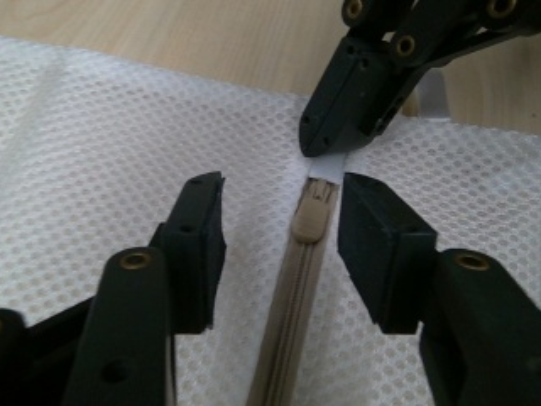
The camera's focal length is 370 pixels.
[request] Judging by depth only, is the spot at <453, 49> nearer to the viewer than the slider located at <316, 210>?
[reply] Yes
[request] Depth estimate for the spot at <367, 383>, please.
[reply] The spot at <367, 383> sits about 11.0 centimetres away.
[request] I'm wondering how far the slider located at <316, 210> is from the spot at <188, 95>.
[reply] Close to 7.1 centimetres.
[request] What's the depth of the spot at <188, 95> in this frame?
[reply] The camera is 14.9 centimetres from the spot at <188, 95>.
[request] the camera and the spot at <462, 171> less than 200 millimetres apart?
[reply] Yes
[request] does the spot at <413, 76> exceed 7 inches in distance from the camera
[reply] No
